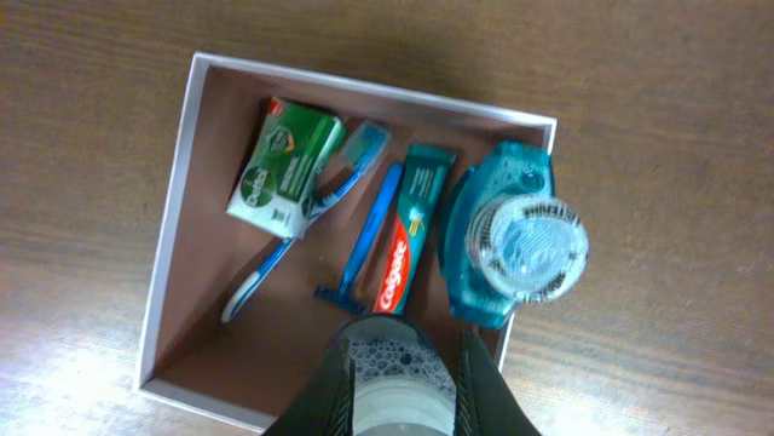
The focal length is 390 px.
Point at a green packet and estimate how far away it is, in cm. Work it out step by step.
Pixel: (302, 132)
Endpoints: (262, 228), (310, 109)
Size in the image = √((310 - 262)² + (228 - 109)²) = 128 px
Real size ≈ 8.6 cm
Depth = focal length × real size / size in the image = 390 × 8.6 / 128 = 26.2 cm
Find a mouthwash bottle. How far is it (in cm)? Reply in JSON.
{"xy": [512, 237], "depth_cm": 11.4}
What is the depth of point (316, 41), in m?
0.296
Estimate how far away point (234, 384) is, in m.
0.249
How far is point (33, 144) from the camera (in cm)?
32.3
